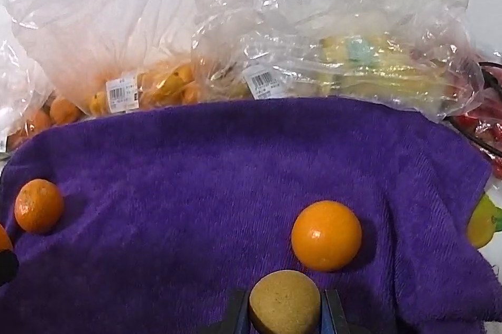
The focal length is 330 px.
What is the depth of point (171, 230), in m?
0.192
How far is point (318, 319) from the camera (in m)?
0.111
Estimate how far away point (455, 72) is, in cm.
16.9
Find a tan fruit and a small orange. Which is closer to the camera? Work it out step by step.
Tan fruit: pixel (285, 307), depth ≈ 10.7 cm
Small orange: pixel (326, 235), depth ≈ 14.6 cm
Comparison: 10.7 < 14.6
Closer: tan fruit
